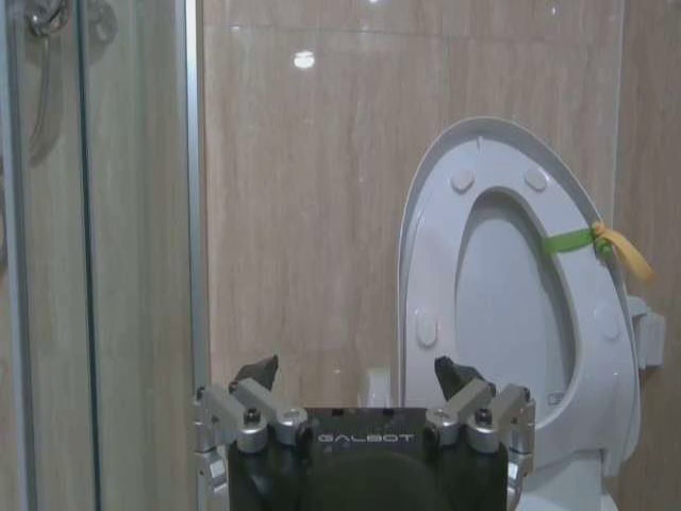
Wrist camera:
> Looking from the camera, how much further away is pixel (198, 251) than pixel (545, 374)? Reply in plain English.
Seen from the camera, pixel (198, 251) lies further off than pixel (545, 374) by about 22 centimeters.
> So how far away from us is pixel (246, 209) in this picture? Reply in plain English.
In this image, the depth of pixel (246, 209) is roughly 86 centimeters.
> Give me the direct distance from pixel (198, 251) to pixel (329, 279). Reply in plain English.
Measured point to point, pixel (198, 251) and pixel (329, 279) are 32 centimeters apart.
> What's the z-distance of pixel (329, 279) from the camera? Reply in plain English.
Pixel (329, 279) lies at roughly 87 centimeters from the camera.
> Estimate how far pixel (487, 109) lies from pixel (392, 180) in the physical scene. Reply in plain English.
The distance of pixel (392, 180) from pixel (487, 109) is about 29 centimeters.
